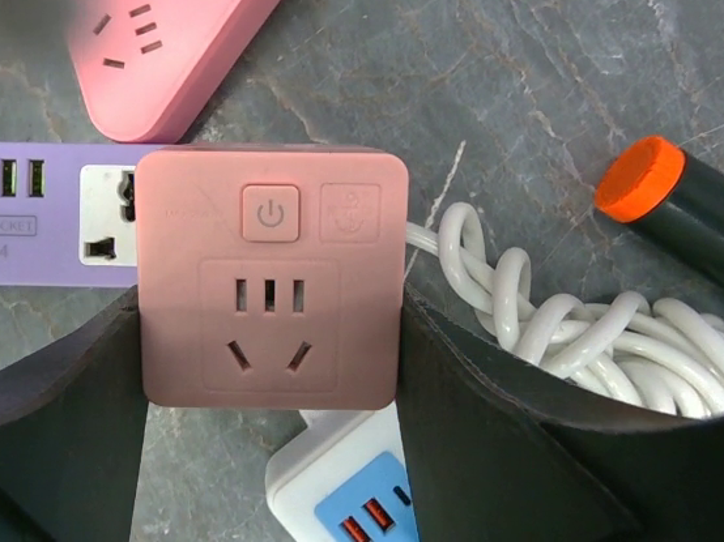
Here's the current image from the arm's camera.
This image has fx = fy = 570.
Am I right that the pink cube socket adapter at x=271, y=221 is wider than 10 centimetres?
no

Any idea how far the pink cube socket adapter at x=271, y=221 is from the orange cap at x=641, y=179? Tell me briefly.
Best guess: 14.5 centimetres.

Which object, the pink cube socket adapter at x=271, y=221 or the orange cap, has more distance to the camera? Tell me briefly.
The orange cap is deeper.

